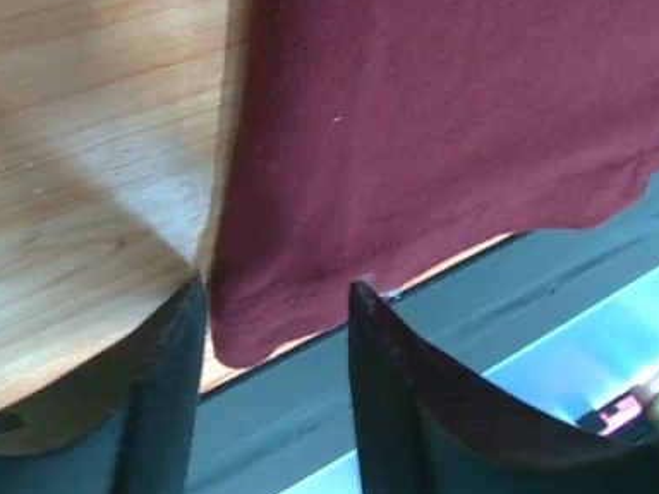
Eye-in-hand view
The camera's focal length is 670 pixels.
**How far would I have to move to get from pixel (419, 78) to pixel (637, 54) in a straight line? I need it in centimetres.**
7.5

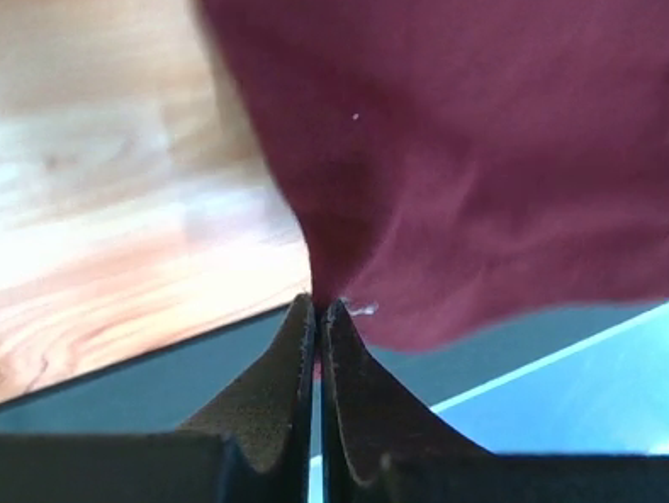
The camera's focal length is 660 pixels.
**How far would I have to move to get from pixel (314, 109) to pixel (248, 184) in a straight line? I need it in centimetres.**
2.6

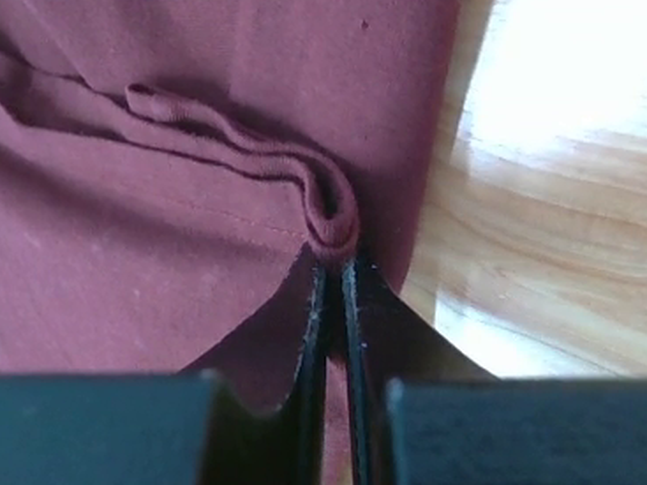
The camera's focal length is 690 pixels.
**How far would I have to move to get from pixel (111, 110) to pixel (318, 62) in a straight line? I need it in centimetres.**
7.3

